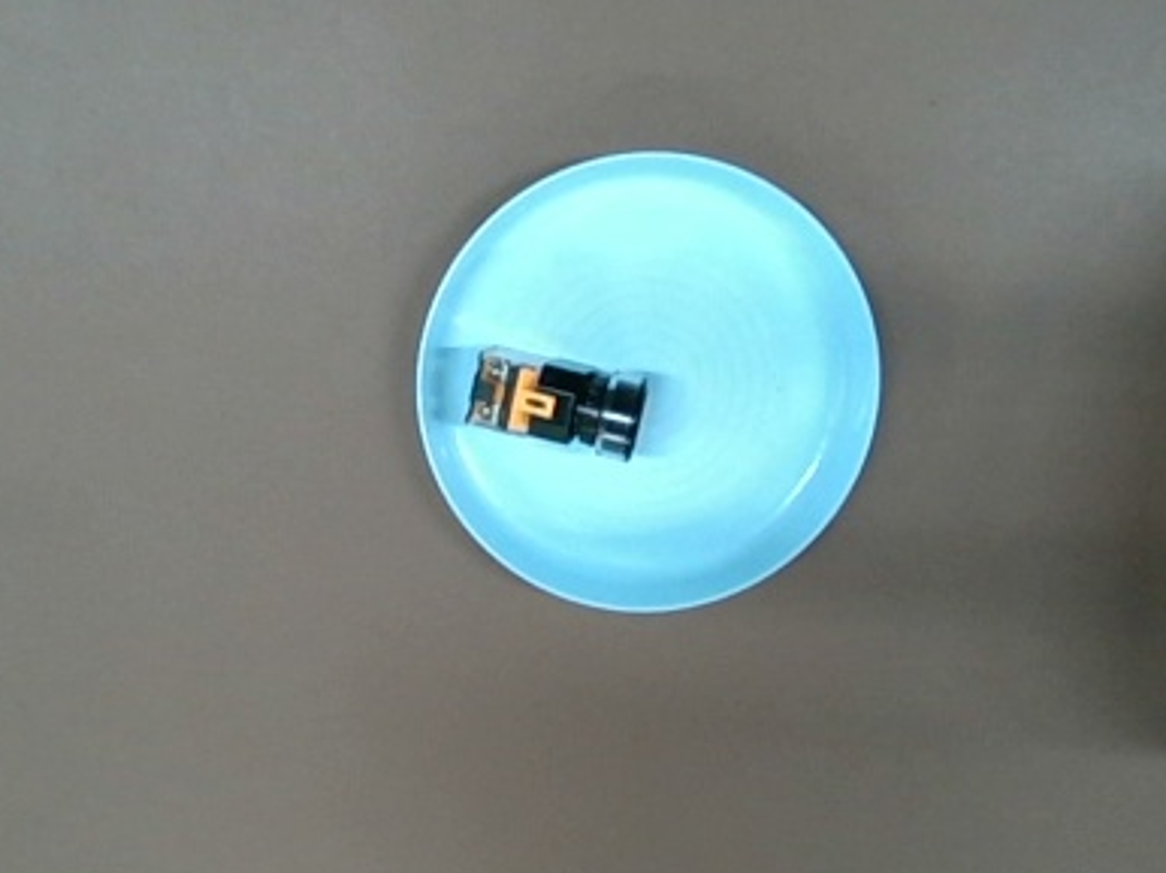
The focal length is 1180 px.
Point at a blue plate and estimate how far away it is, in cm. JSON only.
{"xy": [666, 264], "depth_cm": 47.1}
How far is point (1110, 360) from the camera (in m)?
0.487
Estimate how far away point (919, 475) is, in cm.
50.0
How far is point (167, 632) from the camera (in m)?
0.518
